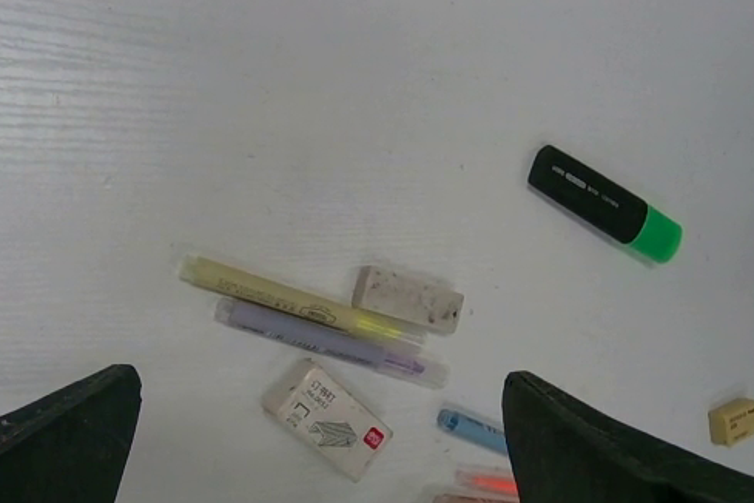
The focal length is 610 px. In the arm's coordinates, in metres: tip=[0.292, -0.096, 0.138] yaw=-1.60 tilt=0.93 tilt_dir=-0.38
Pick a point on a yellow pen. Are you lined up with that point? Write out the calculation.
Yellow pen: pixel (227, 280)
Spot straight below the gripper: (208, 342)
Offset right in the image ≈ 0.005 m
Offset up in the image ≈ 0.027 m
Image right, in the arm's axes = (cos(yaw), sin(yaw)) = (cos(-1.60), sin(-1.60)) = (-0.029, -1.000)
Image up, in the arm's axes = (-sin(yaw), cos(yaw)) = (1.000, -0.029)
Move = offset right × image right + offset up × image up = 0.005 × (-0.029, -1.000) + 0.027 × (1.000, -0.029) = (0.027, -0.006) m
Target = tip + move = (0.292, -0.096) + (0.027, -0.006) = (0.319, -0.102) m
Distance to move = √(0.027² + (-0.006)²) = 0.028 m
Lined up (within 0.02 m)? 0.028 ≥ 0.02, so no
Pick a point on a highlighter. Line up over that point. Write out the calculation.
Highlighter: pixel (611, 209)
Spot straight below the gripper: (208, 342)
Offset right in the image ≈ 0.213 m
Offset up in the image ≈ 0.068 m
Image right, in the arm's axes = (cos(yaw), sin(yaw)) = (cos(-1.60), sin(-1.60)) = (-0.029, -1.000)
Image up, in the arm's axes = (-sin(yaw), cos(yaw)) = (1.000, -0.029)
Move = offset right × image right + offset up × image up = 0.213 × (-0.029, -1.000) + 0.068 × (1.000, -0.029) = (0.062, -0.215) m
Target = tip + move = (0.292, -0.096) + (0.062, -0.215) = (0.354, -0.311) m
Distance to move = √(0.062² + (-0.215)²) = 0.224 m
Lined up before the move (within 0.02 m)? 0.224 ≥ 0.02, so no
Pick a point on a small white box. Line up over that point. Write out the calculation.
Small white box: pixel (306, 401)
Spot straight below the gripper: (208, 342)
Offset right in the image ≈ 0.039 m
Offset up in the image ≈ -0.026 m
Image right, in the arm's axes = (cos(yaw), sin(yaw)) = (cos(-1.60), sin(-1.60)) = (-0.029, -1.000)
Image up, in the arm's axes = (-sin(yaw), cos(yaw)) = (1.000, -0.029)
Move = offset right × image right + offset up × image up = 0.039 × (-0.029, -1.000) + (-0.026) × (1.000, -0.029) = (-0.027, -0.038) m
Target = tip + move = (0.292, -0.096) + (-0.027, -0.038) = (0.265, -0.134) m
Distance to move = √((-0.027)² + (-0.038)²) = 0.047 m
Lined up before the move (within 0.02 m)? 0.047 ≥ 0.02, so no
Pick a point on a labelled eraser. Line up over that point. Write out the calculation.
Labelled eraser: pixel (426, 303)
Spot straight below the gripper: (208, 342)
Offset right in the image ≈ 0.102 m
Offset up in the image ≈ 0.017 m
Image right, in the arm's axes = (cos(yaw), sin(yaw)) = (cos(-1.60), sin(-1.60)) = (-0.029, -1.000)
Image up, in the arm's axes = (-sin(yaw), cos(yaw)) = (1.000, -0.029)
Move = offset right × image right + offset up × image up = 0.102 × (-0.029, -1.000) + 0.017 × (1.000, -0.029) = (0.014, -0.102) m
Target = tip + move = (0.292, -0.096) + (0.014, -0.102) = (0.306, -0.198) m
Distance to move = √(0.014² + (-0.102)²) = 0.103 m
Lined up before the move (within 0.02 m)? 0.103 ≥ 0.02, so no
